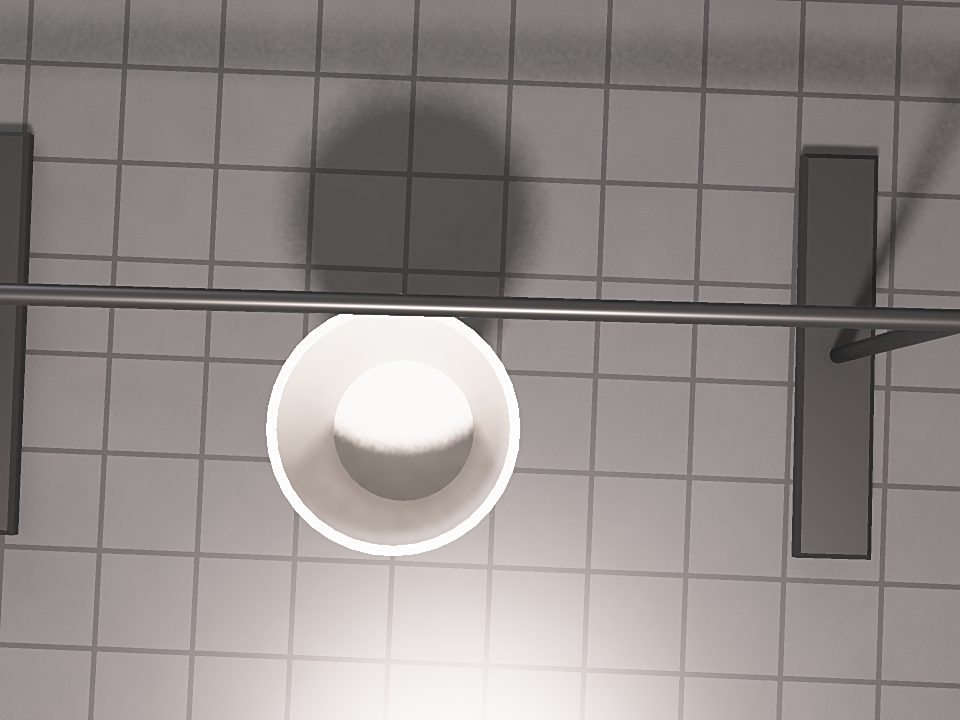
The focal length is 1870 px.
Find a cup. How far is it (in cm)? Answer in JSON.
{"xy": [393, 431], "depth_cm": 63.6}
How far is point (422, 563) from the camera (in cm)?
74.5
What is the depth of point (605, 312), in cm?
53.7
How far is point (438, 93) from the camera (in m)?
0.754
